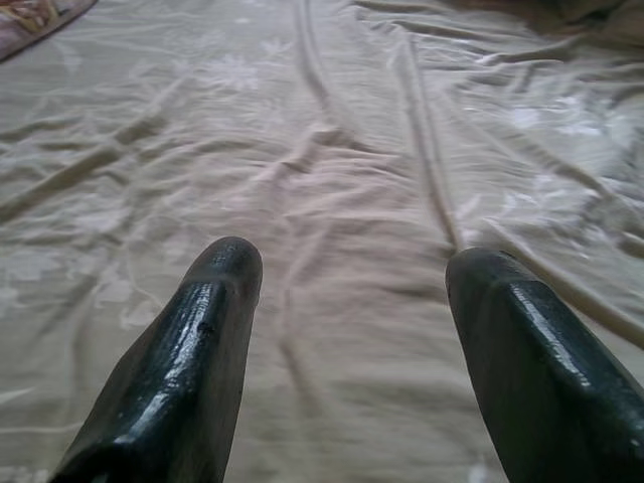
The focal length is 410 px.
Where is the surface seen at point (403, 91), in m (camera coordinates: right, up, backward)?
(0.108, 0.198, -0.535)

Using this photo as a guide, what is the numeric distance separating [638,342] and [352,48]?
0.512 metres

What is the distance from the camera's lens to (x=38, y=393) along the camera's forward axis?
0.252m

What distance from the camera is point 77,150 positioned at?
0.407 m

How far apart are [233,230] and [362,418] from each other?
0.606 ft

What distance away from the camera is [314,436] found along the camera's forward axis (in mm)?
246

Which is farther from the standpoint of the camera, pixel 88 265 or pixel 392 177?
pixel 392 177

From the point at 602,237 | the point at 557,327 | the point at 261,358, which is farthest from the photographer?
the point at 602,237

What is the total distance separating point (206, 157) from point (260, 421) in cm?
26.8

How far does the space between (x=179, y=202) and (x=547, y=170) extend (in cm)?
38.3

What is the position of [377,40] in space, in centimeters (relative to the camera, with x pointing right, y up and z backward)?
(8.8, 31.0, -62.7)

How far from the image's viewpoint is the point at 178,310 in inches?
2.60

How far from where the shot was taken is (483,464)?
23.9 centimetres

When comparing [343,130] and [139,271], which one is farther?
[343,130]

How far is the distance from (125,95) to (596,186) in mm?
535

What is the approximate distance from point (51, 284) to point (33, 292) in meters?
0.012

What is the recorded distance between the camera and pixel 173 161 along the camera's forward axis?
16.04 inches

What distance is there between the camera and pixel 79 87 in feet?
1.585

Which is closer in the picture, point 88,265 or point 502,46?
point 88,265

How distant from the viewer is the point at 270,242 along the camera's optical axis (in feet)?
1.134

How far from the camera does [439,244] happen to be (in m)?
0.352

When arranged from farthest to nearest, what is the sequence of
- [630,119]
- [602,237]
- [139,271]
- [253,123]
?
[630,119] → [253,123] → [602,237] → [139,271]

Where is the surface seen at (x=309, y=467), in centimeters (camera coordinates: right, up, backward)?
(-0.7, -13.3, -23.5)
